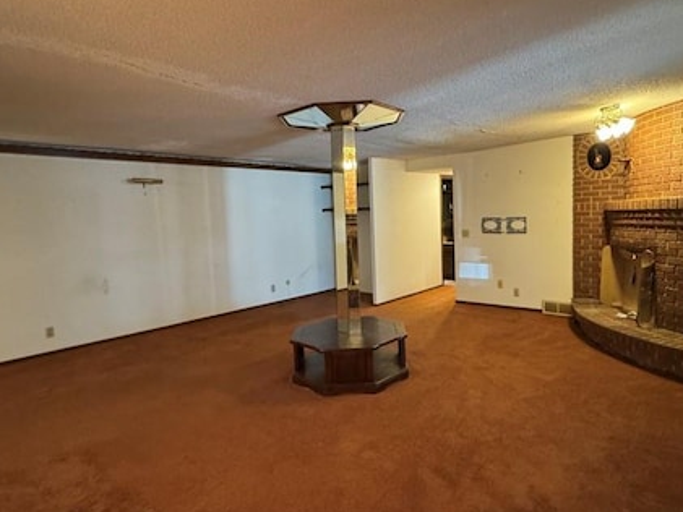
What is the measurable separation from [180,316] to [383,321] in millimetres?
3078

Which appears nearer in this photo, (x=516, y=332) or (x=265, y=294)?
(x=516, y=332)

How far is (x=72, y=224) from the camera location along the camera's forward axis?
4.86 metres

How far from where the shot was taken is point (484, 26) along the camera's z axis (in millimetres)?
1822

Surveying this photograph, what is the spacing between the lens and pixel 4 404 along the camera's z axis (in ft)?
11.5

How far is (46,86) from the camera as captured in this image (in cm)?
267

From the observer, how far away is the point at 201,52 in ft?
7.01

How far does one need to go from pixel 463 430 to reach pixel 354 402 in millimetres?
806

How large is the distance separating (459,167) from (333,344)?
3641 millimetres

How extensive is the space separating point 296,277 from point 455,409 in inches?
181

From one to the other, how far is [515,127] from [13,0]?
3840mm

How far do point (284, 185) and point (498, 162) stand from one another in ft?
10.6

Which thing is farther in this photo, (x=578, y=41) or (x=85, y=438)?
(x=85, y=438)

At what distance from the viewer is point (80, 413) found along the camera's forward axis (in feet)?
10.7

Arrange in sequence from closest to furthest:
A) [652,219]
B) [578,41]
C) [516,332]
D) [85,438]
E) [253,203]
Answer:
[578,41]
[85,438]
[652,219]
[516,332]
[253,203]

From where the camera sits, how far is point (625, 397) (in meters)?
2.88

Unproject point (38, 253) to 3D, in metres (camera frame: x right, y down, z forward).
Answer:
(-3.03, -0.03, 4.66)

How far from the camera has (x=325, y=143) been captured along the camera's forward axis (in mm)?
4811

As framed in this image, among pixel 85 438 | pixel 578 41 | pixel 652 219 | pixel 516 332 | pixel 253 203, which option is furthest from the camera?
pixel 253 203

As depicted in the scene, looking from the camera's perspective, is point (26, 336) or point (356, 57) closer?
point (356, 57)

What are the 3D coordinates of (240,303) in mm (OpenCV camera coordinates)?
(-1421, 682, 6443)

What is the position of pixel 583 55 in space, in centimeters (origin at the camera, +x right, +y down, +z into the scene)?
(128, -106, 218)

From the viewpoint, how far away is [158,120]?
3.60 meters
